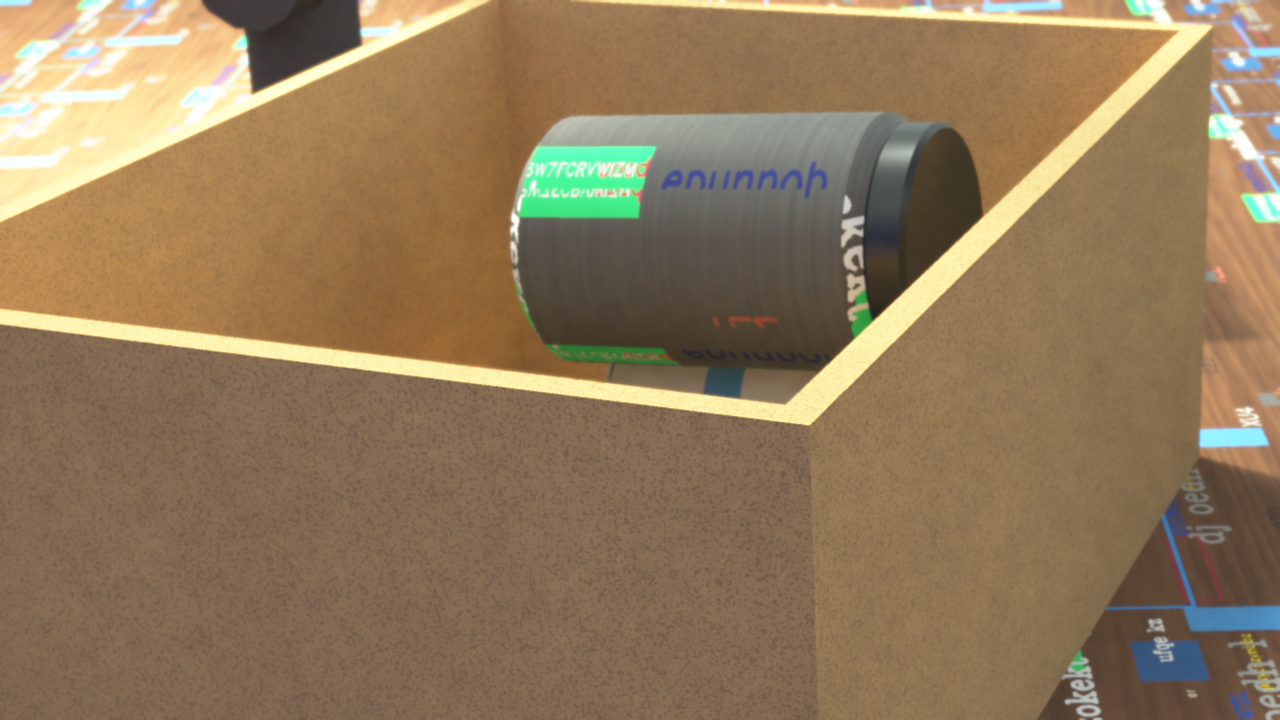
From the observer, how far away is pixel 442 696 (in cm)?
61.6

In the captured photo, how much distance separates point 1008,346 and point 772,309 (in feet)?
0.431

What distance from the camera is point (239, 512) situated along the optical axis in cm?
62.4

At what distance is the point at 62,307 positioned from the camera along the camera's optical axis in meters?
0.757

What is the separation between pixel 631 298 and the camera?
818 mm

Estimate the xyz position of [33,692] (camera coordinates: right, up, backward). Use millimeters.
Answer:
(-171, -94, -680)

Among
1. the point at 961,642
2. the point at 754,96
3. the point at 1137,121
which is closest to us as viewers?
the point at 961,642

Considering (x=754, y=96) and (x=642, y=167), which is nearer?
(x=642, y=167)

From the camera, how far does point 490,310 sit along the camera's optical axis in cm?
101.3

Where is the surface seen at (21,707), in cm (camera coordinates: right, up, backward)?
(-17.5, -9.8, -68.4)

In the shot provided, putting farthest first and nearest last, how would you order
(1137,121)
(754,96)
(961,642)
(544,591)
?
(754,96), (1137,121), (961,642), (544,591)

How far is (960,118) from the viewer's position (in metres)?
0.922

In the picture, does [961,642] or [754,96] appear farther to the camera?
[754,96]

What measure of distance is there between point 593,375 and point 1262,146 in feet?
1.586

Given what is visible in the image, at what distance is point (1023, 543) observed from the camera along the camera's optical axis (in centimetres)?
71.7

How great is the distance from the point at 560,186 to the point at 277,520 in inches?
9.47

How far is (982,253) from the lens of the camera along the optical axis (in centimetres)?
64.9

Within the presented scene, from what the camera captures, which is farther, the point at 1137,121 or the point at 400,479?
the point at 1137,121

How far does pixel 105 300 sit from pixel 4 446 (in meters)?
0.131

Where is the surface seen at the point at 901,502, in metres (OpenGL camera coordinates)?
(0.066, -0.036, -0.608)

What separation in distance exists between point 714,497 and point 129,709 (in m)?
0.201

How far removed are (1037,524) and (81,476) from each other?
0.283 meters

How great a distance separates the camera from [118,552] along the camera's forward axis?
647 millimetres
